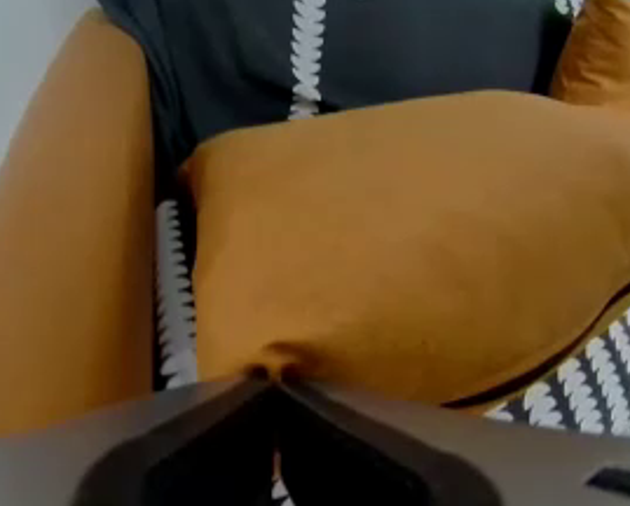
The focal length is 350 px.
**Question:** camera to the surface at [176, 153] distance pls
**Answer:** About 42.6 centimeters.

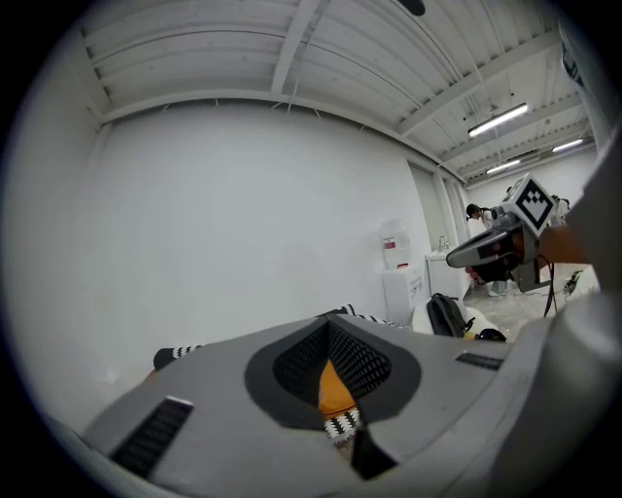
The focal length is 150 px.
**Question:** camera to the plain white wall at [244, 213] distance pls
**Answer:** About 95.1 centimeters.

